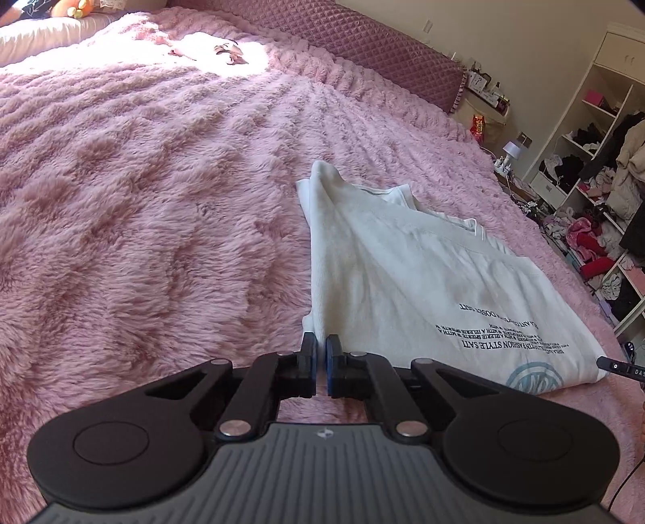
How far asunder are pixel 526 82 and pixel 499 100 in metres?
0.454

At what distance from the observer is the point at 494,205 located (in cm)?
76.7

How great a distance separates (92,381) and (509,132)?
9.370ft

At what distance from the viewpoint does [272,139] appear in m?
0.425

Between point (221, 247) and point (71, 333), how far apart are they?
128mm

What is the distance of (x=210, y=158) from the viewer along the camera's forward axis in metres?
0.292

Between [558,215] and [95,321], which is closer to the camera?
[95,321]

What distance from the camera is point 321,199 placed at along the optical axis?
29.2 centimetres

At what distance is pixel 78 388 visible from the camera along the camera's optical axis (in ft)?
0.344

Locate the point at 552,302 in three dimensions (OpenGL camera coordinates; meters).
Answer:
(0.382, -0.055, -0.393)

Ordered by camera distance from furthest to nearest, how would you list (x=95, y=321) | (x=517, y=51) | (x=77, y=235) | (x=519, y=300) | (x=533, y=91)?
(x=533, y=91)
(x=517, y=51)
(x=519, y=300)
(x=77, y=235)
(x=95, y=321)

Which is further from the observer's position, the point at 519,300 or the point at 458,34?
the point at 458,34

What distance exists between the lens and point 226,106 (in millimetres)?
471

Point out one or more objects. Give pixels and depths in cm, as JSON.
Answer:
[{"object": "pink fluffy bed cover", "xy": [141, 201], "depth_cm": 21.5}, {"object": "white T-shirt", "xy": [407, 277], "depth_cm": 27.0}]

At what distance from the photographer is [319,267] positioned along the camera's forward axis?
0.215 m

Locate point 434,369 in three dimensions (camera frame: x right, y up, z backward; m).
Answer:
(0.036, -0.032, -0.089)

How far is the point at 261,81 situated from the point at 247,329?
86.4 centimetres

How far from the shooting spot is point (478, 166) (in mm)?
1187
